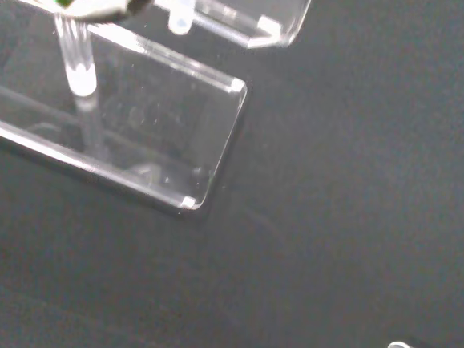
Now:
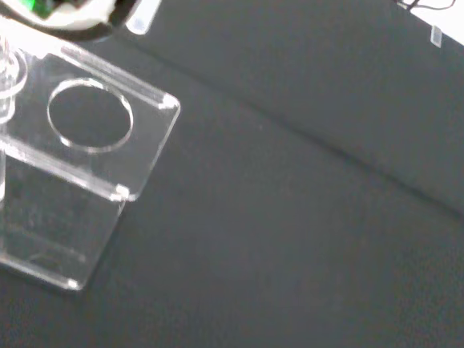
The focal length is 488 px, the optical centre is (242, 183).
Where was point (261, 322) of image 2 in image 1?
[437, 255]
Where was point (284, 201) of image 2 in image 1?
[461, 90]
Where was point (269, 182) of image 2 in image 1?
[440, 64]
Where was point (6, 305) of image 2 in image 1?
[110, 228]
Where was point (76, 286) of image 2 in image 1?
[193, 205]
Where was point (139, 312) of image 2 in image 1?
[274, 239]
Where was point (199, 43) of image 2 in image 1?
out of view
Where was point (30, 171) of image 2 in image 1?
[127, 58]
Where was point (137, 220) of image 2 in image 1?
[264, 120]
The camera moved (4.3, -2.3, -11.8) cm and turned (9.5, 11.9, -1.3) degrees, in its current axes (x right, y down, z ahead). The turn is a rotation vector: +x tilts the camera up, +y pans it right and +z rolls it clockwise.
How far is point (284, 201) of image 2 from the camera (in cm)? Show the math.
Match in image 1: (461, 90)
Lens distortion: small
With the camera's turn undone = (461, 90) rotated by (-9.5, -11.9, 1.3) degrees = (346, 179)
Parallax in x = 346 - 284 = 62 px
Pixels from centre = 346 - 242 = 104 px
Depth = (focal length * move right - pixels from centre * move ahead) / parallax = (488 * 4.3 - 104 * (-11.8)) / 62 = (2098.4 - (-1227.2)) / 62 = 3325.6 / 62 = 53.6 cm
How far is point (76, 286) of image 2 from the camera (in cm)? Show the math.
Match in image 1: (193, 205)
Lens distortion: small
With the camera's turn undone = (193, 205) rotated by (-9.5, -11.9, 1.3) degrees = (83, 288)
Parallax in x = 83 - 76 = 7 px, too small to triangulate
Depth by eye ~ 41.3 cm
